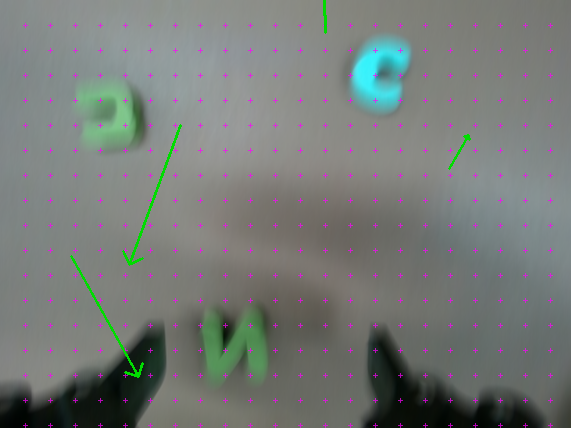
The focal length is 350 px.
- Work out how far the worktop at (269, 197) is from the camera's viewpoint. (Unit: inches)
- 6.3 inches
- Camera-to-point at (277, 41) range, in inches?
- 5.9 inches
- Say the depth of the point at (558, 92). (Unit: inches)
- 5.9 inches
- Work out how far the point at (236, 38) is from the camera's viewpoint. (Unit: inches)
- 5.9 inches
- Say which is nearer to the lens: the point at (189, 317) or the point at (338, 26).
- the point at (338, 26)
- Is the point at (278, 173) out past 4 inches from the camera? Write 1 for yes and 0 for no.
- 1
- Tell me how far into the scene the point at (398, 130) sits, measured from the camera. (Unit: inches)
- 6.1 inches
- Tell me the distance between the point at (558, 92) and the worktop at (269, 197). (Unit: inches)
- 5.4 inches
